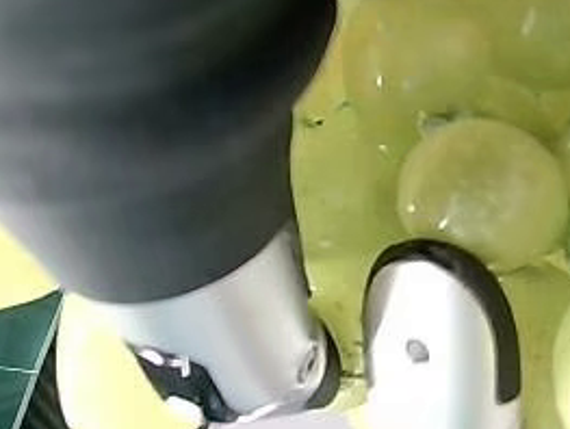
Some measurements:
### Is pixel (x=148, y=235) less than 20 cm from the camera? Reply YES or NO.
YES

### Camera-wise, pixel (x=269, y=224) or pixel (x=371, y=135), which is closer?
Pixel (x=269, y=224)

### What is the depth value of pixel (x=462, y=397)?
Roughly 10 cm

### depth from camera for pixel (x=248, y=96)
Roughly 7 cm

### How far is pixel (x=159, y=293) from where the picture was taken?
Roughly 8 cm

